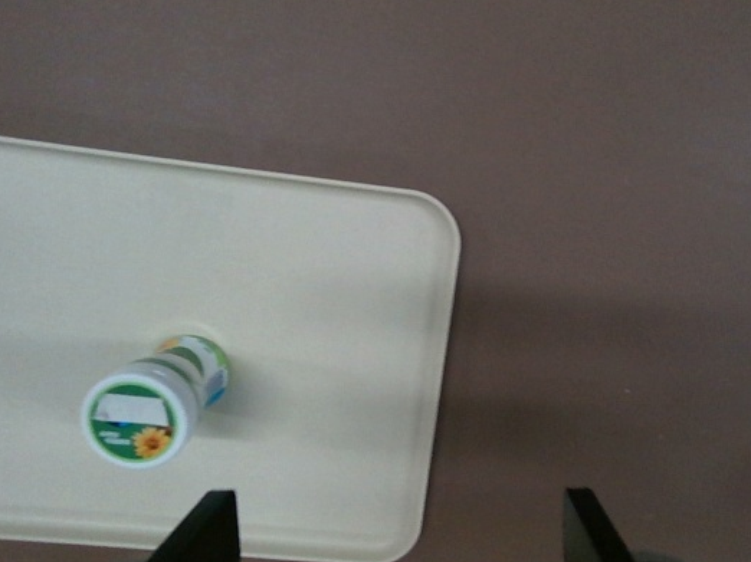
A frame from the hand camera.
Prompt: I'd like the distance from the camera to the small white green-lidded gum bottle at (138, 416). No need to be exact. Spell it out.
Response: Twenty-nine centimetres

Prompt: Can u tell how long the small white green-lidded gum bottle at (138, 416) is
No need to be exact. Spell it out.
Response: Nine centimetres

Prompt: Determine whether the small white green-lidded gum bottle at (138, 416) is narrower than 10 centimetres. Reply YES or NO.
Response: YES

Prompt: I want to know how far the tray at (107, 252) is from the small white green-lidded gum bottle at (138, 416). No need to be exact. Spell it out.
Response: Thirteen centimetres

